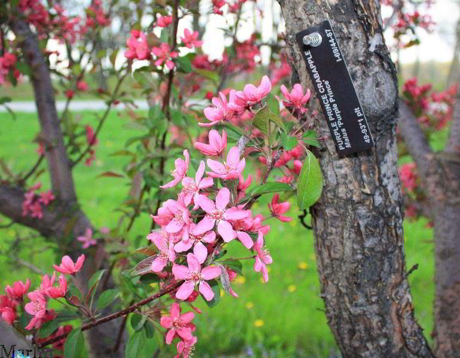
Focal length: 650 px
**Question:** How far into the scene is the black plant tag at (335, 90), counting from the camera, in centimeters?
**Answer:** 47.2 cm

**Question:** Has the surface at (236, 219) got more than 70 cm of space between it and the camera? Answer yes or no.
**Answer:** no

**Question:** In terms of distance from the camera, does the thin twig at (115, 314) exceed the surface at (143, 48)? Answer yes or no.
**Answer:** no

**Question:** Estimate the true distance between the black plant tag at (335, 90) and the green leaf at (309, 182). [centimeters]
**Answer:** 7.5 cm

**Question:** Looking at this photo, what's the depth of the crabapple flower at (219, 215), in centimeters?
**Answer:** 41.3 cm

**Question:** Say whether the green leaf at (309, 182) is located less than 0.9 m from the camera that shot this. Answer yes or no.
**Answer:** yes

